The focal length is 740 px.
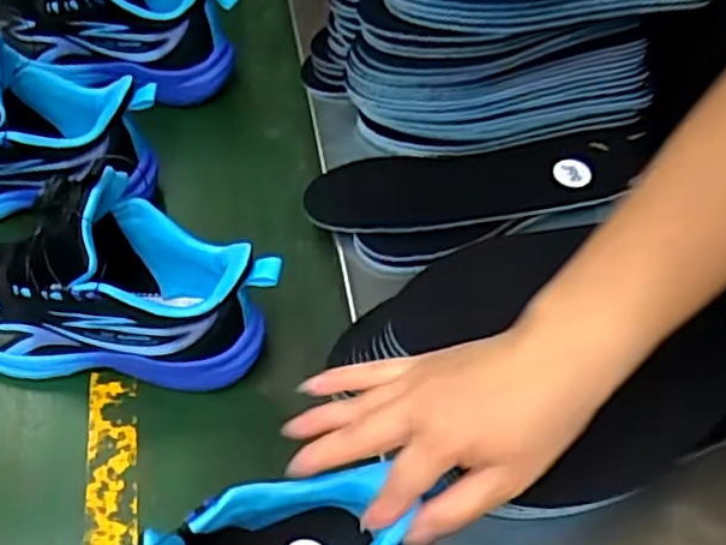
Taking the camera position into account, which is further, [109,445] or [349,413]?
[109,445]

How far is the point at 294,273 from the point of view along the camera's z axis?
601mm

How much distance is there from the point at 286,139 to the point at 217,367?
0.260 metres

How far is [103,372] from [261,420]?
11.9 cm

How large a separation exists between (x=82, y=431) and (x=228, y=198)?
0.240 metres

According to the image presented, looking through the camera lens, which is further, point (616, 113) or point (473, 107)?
point (616, 113)

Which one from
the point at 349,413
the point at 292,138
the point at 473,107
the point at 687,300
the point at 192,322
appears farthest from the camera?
the point at 292,138

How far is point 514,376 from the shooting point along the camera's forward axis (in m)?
0.342

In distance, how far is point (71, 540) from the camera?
0.439 m

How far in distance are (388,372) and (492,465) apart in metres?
0.068

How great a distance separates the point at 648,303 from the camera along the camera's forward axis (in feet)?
1.128

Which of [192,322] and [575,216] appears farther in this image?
[575,216]

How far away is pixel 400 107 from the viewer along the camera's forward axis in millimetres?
607

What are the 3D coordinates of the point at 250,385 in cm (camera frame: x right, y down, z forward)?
(-8.2, 8.2, 52.3)

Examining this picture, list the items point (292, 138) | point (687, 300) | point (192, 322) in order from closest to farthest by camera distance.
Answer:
point (687, 300) < point (192, 322) < point (292, 138)

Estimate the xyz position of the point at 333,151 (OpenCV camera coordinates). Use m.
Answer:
(-0.031, -0.104, 0.667)

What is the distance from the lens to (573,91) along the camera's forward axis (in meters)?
0.651

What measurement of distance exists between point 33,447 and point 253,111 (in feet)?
1.225

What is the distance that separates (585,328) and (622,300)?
18 millimetres

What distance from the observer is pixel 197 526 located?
13.89 inches

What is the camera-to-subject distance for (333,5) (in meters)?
0.661

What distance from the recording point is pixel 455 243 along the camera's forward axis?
581 mm

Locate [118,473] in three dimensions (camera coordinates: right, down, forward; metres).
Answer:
(-0.162, 0.134, 0.463)
